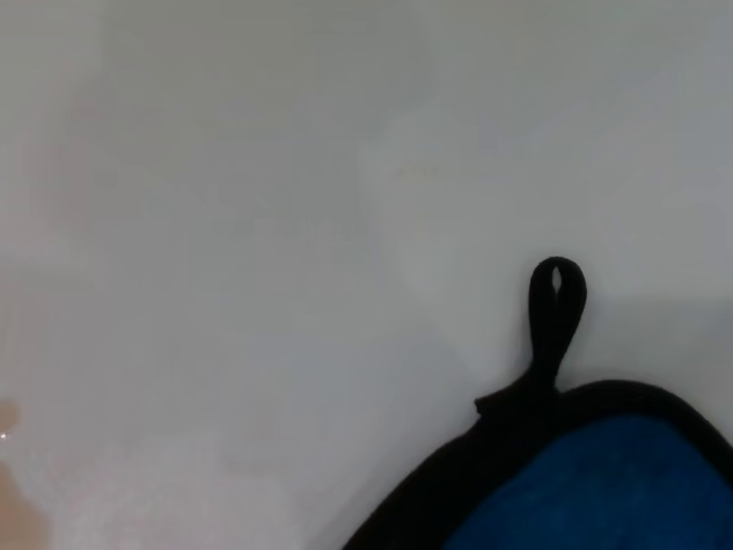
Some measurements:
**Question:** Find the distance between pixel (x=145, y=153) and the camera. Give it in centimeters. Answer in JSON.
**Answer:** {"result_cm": 20.5}

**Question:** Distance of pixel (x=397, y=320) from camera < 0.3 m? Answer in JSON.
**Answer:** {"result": true}

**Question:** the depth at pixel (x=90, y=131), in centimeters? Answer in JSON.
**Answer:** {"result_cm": 20.6}

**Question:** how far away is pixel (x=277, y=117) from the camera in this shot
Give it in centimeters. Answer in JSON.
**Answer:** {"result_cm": 21.2}

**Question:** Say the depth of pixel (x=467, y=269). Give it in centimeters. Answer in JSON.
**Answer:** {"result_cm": 20.3}

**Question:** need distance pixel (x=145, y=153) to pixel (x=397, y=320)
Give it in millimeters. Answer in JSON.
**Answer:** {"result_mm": 88}

